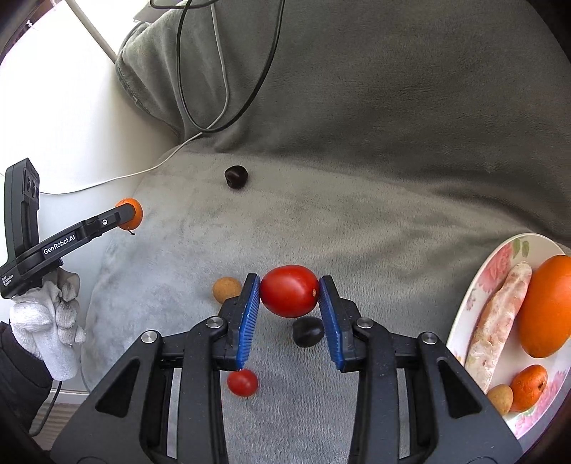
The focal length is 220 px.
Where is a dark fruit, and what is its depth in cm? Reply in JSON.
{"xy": [236, 174], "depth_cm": 21.7}
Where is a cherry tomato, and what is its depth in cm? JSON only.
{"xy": [288, 289], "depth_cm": 10.8}
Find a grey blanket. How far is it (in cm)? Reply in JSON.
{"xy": [403, 137], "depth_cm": 16.1}
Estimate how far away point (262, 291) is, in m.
0.12
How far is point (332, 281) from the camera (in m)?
0.11
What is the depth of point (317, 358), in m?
0.14
